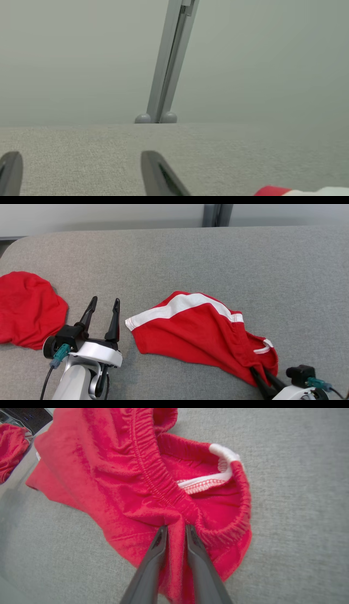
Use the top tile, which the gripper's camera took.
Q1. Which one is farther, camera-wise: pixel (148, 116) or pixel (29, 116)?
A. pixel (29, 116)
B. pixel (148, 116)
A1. B

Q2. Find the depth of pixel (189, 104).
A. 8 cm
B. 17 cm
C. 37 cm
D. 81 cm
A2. D

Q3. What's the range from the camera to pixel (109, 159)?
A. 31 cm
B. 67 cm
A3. A

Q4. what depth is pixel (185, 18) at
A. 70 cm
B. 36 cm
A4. A

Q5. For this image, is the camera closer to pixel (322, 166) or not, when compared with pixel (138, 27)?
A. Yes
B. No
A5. A

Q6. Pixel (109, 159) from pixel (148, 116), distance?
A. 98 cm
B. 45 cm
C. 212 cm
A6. B

